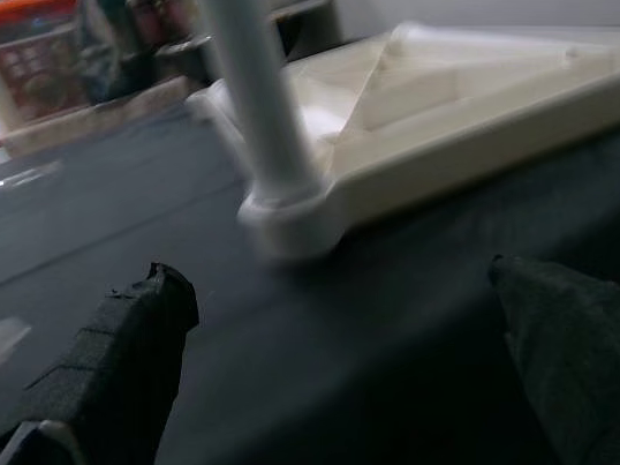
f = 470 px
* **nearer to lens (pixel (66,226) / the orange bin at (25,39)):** Pixel (66,226).
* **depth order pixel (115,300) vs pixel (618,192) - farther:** Pixel (618,192).
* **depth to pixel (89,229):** 41 centimeters.
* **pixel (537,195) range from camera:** 26 centimeters.
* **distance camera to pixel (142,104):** 101 centimeters.
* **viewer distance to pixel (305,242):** 25 centimeters.
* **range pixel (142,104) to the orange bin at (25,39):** 28 centimeters.
